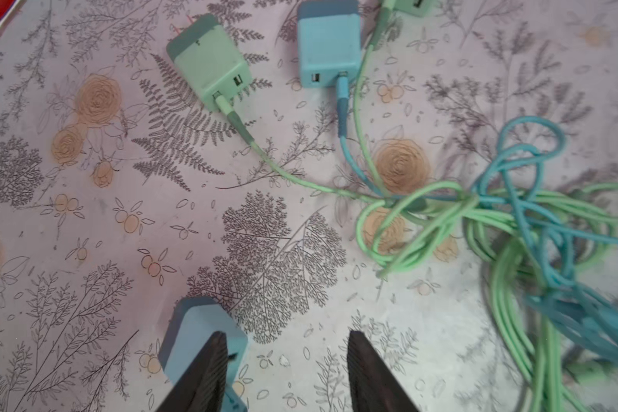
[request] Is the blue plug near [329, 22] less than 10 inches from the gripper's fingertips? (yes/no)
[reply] Yes
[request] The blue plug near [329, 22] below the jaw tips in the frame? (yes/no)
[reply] No
